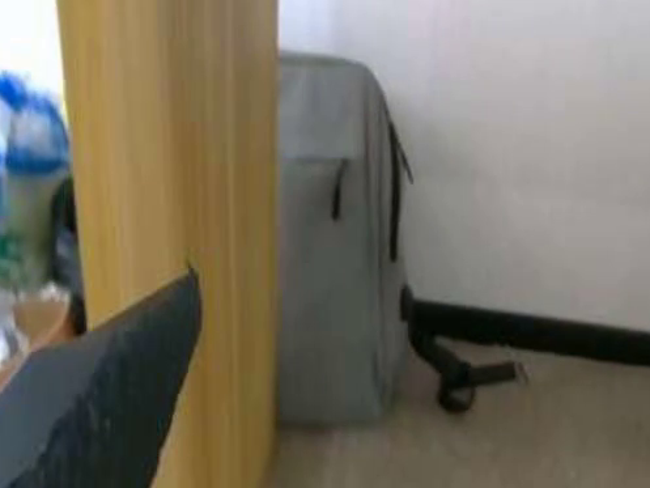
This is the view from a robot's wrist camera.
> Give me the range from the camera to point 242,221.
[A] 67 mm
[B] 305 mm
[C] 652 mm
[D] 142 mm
[C]
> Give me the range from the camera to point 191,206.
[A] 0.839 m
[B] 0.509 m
[B]
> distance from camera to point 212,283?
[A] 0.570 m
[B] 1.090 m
[A]
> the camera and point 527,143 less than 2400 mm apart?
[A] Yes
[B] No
[A]
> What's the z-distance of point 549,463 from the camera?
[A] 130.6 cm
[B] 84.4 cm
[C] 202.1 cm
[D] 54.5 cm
[B]
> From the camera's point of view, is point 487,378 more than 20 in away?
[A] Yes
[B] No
[A]
